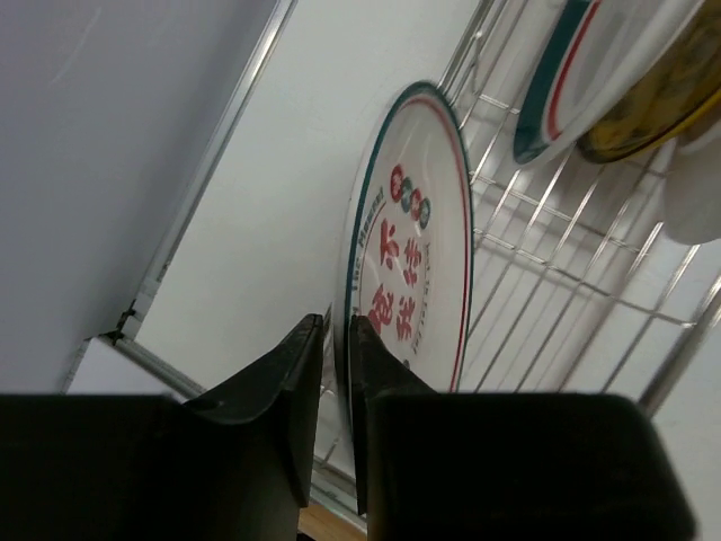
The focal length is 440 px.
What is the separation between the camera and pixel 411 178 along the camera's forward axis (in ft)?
0.696

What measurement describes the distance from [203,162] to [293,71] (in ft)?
0.417

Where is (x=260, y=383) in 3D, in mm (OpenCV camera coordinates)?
(-18, 21, 86)

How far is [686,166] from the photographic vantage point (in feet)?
0.738

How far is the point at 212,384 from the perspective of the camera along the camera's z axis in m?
0.429

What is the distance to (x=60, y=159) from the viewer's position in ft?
1.024

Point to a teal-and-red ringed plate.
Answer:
[586, 68]

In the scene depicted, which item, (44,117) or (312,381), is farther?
(44,117)

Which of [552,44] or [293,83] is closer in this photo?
[552,44]

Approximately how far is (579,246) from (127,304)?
0.447m

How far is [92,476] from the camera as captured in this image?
3.1cm

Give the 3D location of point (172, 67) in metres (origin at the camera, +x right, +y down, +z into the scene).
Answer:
(-0.145, -0.169, 0.356)

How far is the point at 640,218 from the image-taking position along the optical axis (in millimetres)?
339

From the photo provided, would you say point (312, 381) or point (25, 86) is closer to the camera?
point (312, 381)

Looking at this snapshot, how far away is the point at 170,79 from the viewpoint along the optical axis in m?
0.361

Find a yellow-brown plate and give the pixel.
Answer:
[665, 102]

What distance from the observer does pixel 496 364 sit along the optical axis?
361 millimetres

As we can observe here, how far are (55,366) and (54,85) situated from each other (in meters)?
0.283

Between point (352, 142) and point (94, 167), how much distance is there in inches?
8.18
